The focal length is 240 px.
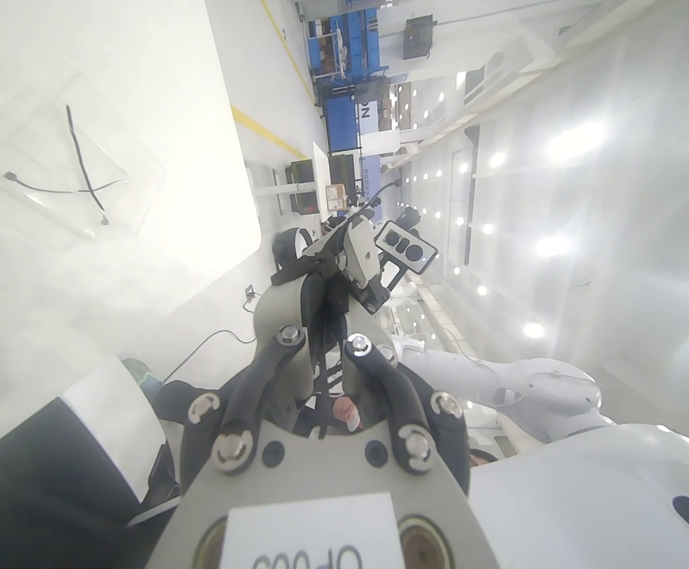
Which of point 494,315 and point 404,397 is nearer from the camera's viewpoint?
point 404,397

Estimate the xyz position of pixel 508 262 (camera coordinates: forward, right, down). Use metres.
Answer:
(4.439, 3.272, -0.369)

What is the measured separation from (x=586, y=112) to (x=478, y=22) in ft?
7.767

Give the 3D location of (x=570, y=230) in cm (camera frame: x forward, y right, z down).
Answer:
(351.0, 349.3, -76.4)

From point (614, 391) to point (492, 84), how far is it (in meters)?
5.173

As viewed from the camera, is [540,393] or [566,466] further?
[540,393]

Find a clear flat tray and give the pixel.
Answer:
(122, 199)

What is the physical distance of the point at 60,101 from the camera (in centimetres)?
20.9

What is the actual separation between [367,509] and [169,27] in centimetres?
56.1

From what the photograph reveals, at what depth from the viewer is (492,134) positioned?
15.520 ft

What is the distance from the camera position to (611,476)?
0.823 feet

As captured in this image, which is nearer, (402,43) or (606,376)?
(606,376)

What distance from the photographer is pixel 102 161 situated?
241 mm

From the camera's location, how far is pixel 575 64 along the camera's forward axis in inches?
136.59

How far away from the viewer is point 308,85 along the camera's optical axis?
4477 mm

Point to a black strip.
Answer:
[321, 370]

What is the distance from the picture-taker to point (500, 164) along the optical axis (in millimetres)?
4593

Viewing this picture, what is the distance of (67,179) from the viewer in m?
0.210

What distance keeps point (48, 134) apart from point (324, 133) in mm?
6283
